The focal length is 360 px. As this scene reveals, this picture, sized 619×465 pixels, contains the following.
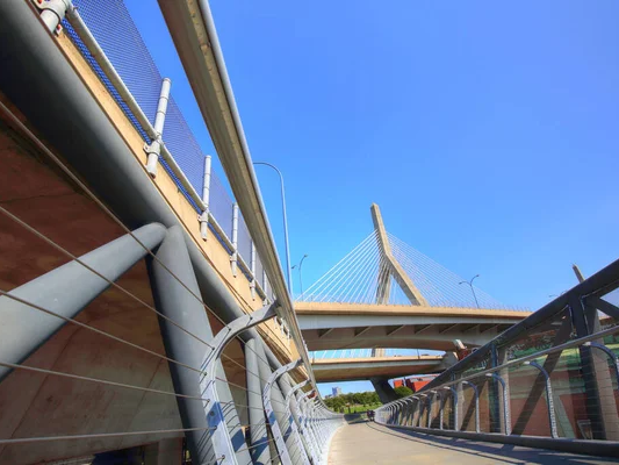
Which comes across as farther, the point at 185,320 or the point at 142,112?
the point at 142,112

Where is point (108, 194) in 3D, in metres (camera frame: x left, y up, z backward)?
(1.40, 0.26, -2.46)

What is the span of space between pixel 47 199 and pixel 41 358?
2990 mm

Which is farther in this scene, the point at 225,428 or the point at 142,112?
the point at 142,112

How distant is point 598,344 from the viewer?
3.53m

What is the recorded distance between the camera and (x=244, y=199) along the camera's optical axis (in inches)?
79.6

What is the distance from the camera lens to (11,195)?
300 cm

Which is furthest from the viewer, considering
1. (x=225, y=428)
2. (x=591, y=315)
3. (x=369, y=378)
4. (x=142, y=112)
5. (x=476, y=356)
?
(x=369, y=378)

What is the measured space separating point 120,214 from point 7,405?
3.74 metres

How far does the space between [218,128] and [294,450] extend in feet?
16.4

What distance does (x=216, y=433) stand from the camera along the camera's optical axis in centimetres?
234

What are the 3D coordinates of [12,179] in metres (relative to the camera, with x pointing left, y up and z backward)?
(2.40, 0.43, -2.84)

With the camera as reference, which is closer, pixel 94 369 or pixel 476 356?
pixel 94 369

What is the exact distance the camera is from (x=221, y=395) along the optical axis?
9.93ft

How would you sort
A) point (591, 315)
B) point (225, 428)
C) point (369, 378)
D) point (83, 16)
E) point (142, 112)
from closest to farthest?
1. point (225, 428)
2. point (83, 16)
3. point (142, 112)
4. point (591, 315)
5. point (369, 378)

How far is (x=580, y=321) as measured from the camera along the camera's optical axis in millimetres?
5320

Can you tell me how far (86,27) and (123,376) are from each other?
5567 millimetres

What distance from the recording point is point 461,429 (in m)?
6.77

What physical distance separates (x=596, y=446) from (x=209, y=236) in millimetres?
5012

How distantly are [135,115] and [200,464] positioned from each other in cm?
329

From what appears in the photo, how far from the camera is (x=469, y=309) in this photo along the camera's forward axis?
28496 mm

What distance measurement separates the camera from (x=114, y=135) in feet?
7.28

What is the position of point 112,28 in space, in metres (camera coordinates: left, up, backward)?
(2.04, 2.10, -3.65)
